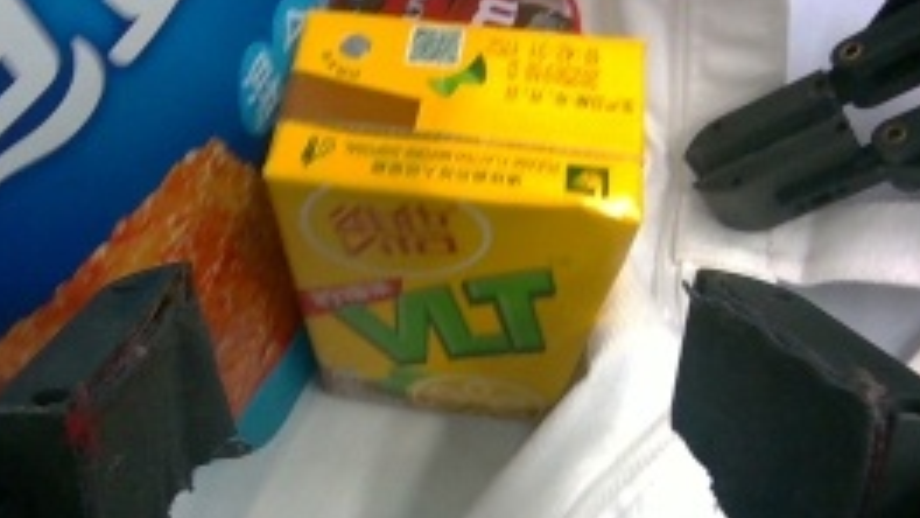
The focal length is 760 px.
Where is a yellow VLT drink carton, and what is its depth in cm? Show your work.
Pixel: (456, 173)
Edge pixels: (274, 198), (633, 234)
Span in the image = √((633 − 274)² + (234 − 198)²) = 361 px
Actual span ≈ 6.1 cm
Distance = focal length × actual span ÷ span in the image = 760 × 6.1 ÷ 361 = 12.8 cm
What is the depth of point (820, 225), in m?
0.205
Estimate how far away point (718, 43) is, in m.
0.210
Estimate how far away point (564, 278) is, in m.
0.140
